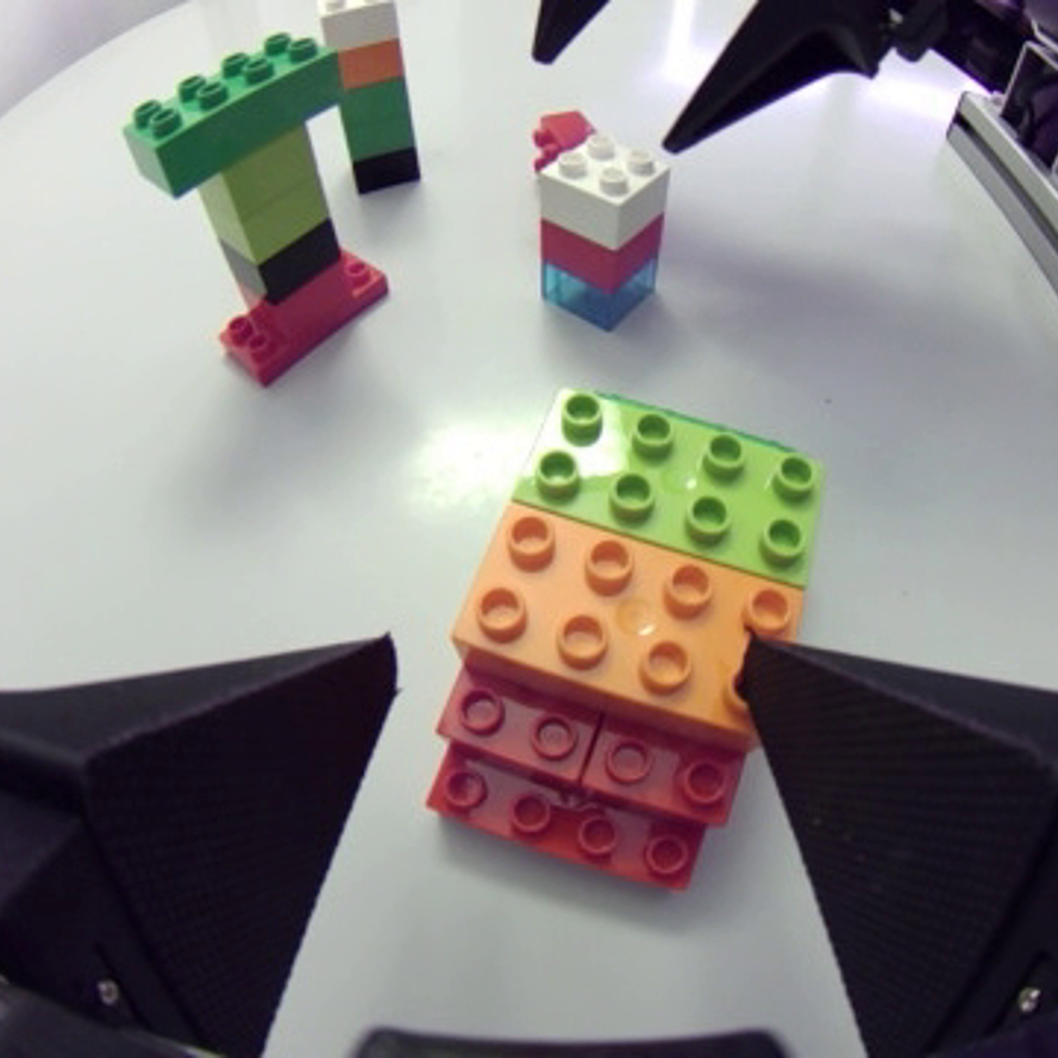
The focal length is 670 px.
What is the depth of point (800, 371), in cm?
23.0
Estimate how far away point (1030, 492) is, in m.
0.205
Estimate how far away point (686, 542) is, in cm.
13.0
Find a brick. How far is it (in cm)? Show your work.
Position in the image: (645, 471)
Edges: (540, 440), (815, 524)
Apparent size = √((815 − 540)² + (524 − 440)²) = 288 px
Actual size ≈ 6.0 cm
Depth = focal length × actual size ÷ apparent size = 670 × 6.0 ÷ 288 = 14.0 cm
